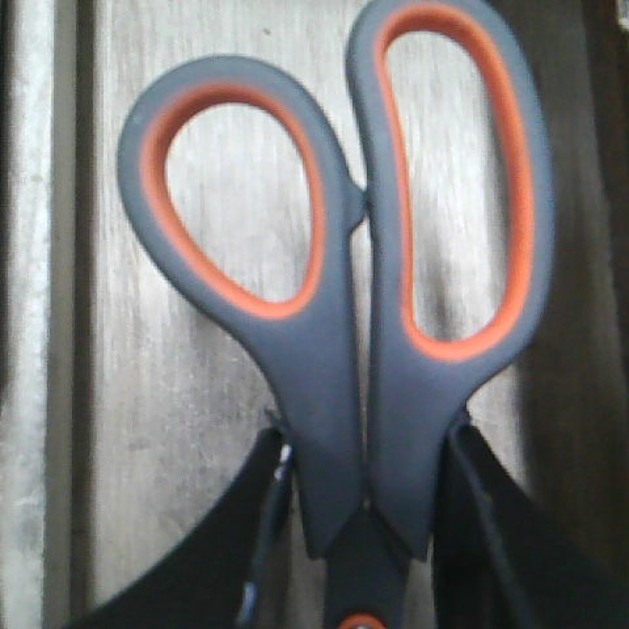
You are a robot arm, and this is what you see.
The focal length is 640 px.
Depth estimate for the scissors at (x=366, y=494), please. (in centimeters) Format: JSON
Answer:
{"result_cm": 10.0}
